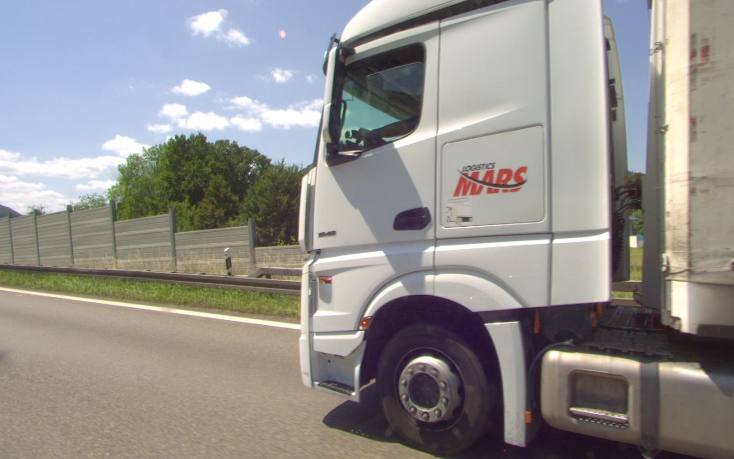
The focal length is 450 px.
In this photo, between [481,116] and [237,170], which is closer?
[481,116]

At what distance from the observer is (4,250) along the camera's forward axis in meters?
26.9

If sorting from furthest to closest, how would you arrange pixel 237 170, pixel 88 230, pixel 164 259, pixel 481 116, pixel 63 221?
pixel 237 170 > pixel 63 221 > pixel 88 230 > pixel 164 259 > pixel 481 116

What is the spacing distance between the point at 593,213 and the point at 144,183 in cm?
7721

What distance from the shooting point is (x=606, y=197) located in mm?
2585

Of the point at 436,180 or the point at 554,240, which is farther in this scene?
the point at 436,180

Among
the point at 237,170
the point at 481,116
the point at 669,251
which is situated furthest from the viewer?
the point at 237,170

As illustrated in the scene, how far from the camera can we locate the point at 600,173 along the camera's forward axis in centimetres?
263

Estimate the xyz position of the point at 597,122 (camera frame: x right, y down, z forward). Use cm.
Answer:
(139, -62, 265)

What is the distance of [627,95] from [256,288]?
9005mm

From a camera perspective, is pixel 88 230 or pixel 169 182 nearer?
pixel 88 230

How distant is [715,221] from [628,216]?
417mm

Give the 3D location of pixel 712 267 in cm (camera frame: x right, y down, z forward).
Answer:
(185, 20, 231)

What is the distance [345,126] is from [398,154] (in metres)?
0.57

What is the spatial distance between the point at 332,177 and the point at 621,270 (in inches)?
88.3

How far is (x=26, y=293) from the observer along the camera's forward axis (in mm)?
14698

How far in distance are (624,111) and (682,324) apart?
1929mm

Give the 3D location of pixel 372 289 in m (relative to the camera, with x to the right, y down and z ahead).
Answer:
(0.04, 0.44, 3.45)

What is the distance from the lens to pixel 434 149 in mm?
3210

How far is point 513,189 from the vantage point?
2906 millimetres

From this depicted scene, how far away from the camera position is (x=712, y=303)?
2.32 metres

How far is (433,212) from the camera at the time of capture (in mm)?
3158

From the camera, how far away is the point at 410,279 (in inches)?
129
